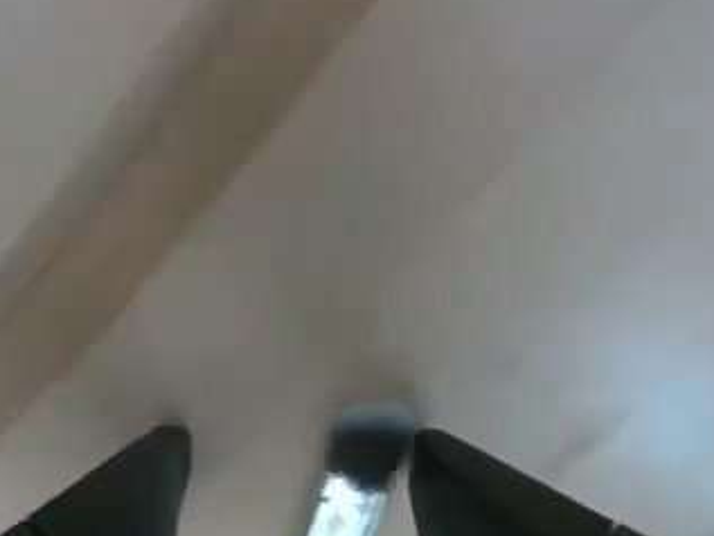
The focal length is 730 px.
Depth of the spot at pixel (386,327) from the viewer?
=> Approximately 8.1 cm.
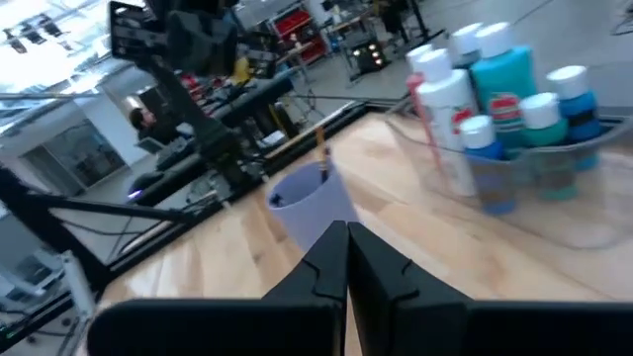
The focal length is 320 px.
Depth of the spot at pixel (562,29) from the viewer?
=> Approximately 285.5 cm.
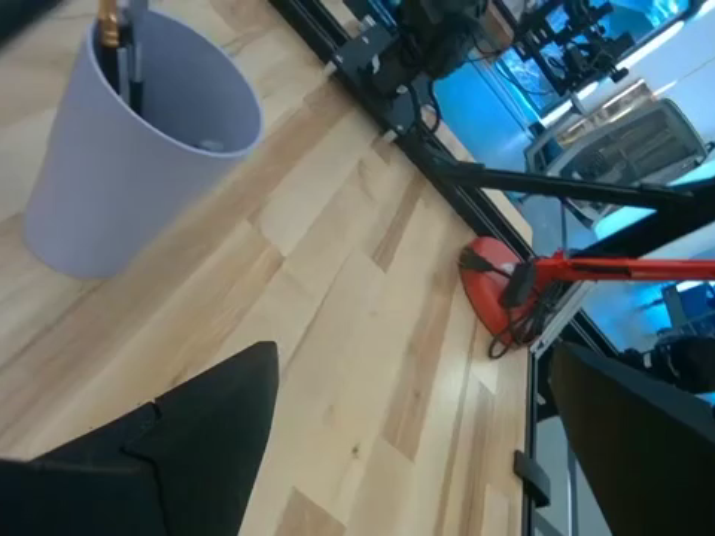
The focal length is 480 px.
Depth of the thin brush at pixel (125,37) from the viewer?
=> Approximately 20.4 cm.
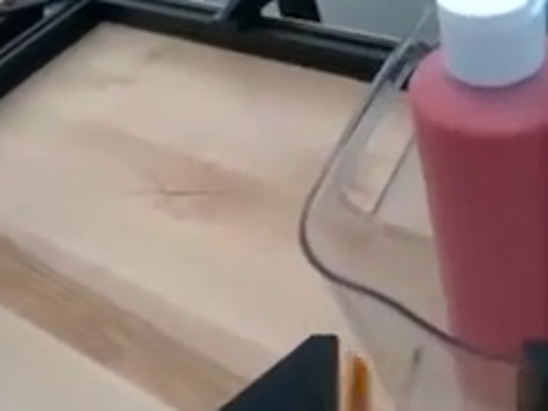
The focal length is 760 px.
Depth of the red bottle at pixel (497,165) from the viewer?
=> Approximately 19.8 cm.
